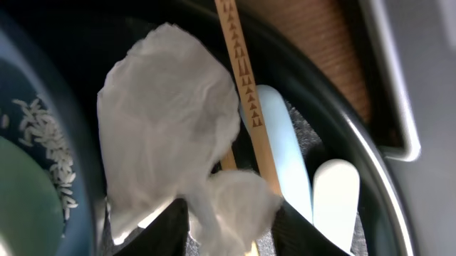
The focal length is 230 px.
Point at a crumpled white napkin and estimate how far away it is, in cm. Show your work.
Position in the image: (167, 121)
Edge pixels: (106, 180), (239, 124)
Apparent size = √((239 − 106)² + (180 − 124)²) = 144 px
Physical size ≈ 5.6 cm
Depth = focal length × physical size / apparent size = 230 × 5.6 / 144 = 8.9 cm
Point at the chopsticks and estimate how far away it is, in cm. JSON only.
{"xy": [245, 92], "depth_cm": 9.5}
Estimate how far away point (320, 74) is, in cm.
10.1
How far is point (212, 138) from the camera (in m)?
0.09
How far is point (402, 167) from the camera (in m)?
0.10
